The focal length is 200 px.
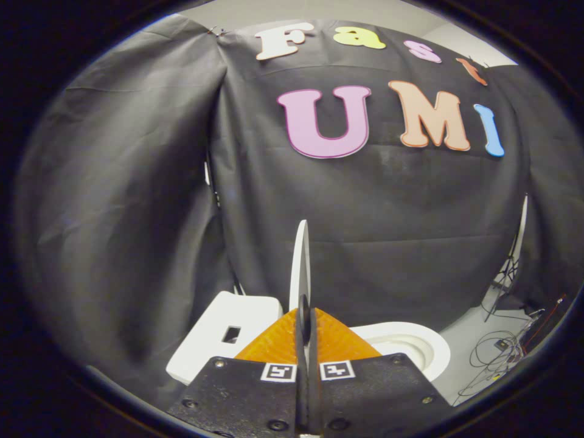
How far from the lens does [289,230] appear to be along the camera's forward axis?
629mm

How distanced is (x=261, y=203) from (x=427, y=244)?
60.7 cm

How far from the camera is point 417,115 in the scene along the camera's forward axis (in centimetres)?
48.1

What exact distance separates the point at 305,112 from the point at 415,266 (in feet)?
2.414

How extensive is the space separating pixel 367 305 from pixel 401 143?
27.48 inches

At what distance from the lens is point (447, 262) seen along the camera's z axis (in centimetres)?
58.6

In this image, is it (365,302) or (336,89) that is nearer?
(336,89)

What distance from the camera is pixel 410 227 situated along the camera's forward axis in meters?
0.580

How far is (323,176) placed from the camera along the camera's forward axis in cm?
58.1

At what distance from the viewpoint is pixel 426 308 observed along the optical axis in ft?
2.099

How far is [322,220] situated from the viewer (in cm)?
61.2

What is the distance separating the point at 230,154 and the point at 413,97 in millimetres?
679

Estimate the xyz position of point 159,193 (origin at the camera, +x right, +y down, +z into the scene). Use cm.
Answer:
(-31.8, -7.0, 38.2)

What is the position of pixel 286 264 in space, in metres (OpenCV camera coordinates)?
(-0.022, 0.177, 0.656)

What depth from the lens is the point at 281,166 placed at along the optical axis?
0.589 metres
